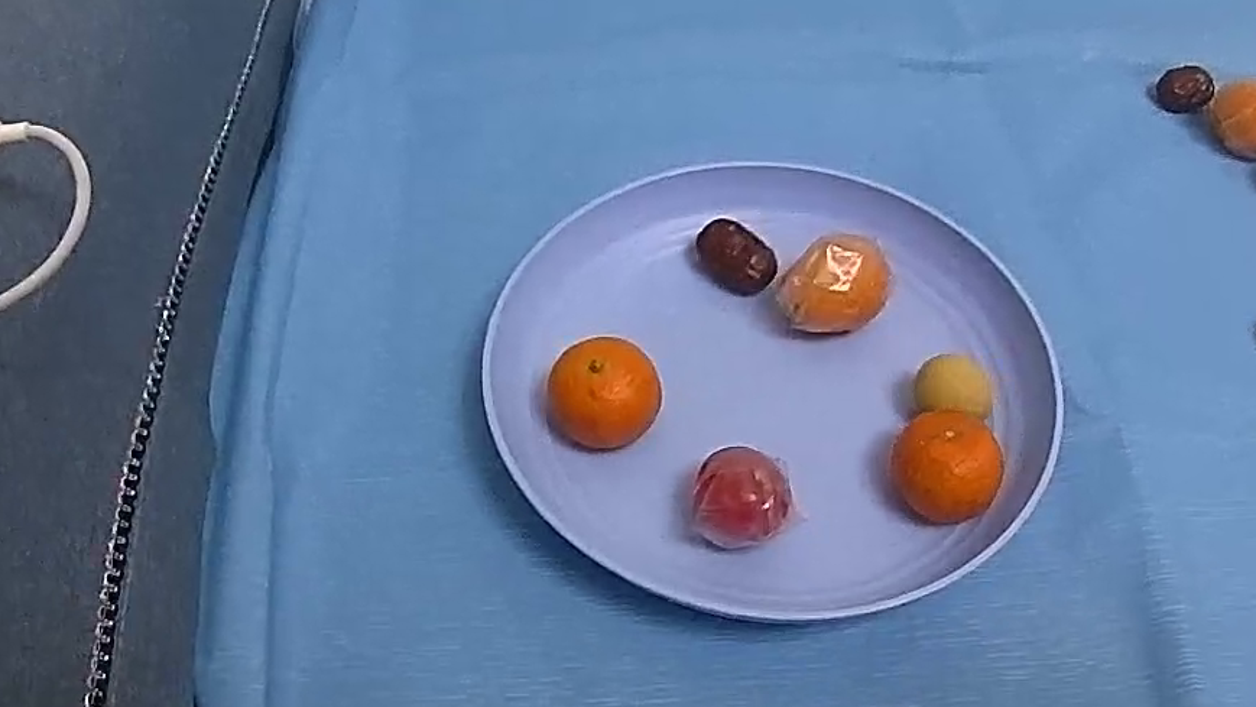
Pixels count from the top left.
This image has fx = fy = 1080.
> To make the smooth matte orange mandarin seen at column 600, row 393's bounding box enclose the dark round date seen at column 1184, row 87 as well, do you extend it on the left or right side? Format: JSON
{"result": "right"}
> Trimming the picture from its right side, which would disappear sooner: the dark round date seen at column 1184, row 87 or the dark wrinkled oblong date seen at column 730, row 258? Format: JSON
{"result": "the dark round date"}
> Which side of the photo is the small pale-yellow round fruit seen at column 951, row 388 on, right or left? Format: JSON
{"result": "right"}
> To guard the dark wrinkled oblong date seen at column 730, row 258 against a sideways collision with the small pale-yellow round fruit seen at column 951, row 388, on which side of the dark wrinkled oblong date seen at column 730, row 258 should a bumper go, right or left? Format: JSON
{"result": "right"}
